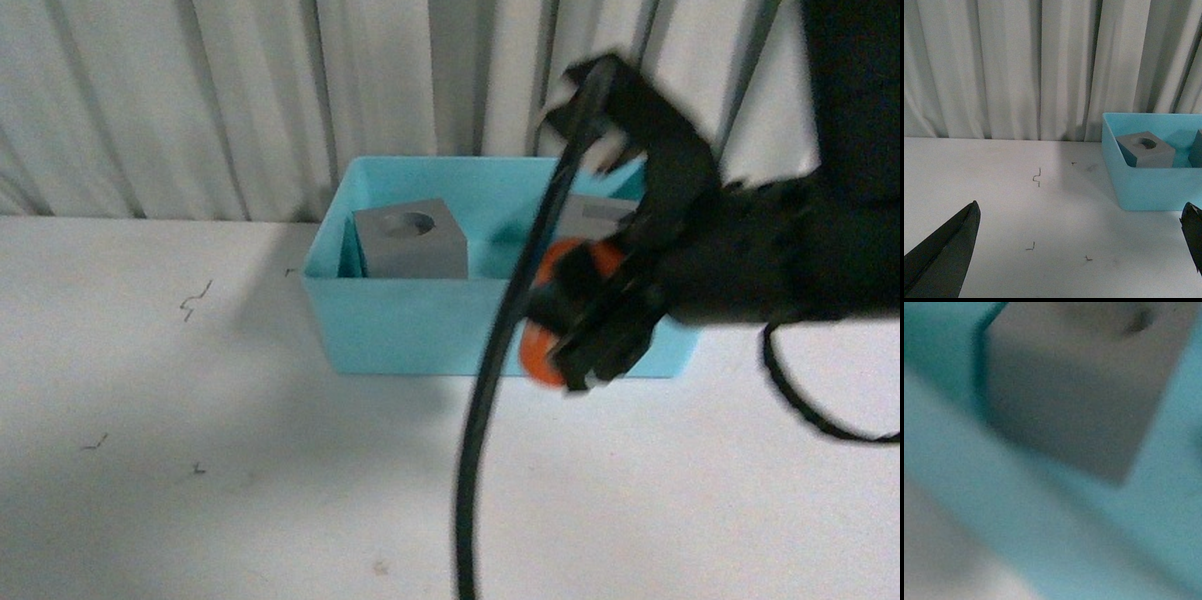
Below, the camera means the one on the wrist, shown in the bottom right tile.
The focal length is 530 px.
Distance of point column 1156, row 519 from the lens?
Answer: About 301 millimetres
Out of point column 992, row 317 and point column 1064, row 367, which one is the farther away?
Answer: Point column 992, row 317
Tell me the distance from the camera to point column 1129, row 498.
Answer: About 307 millimetres
What's the distance between point column 927, row 554 and point column 992, row 317?
Answer: About 140 millimetres
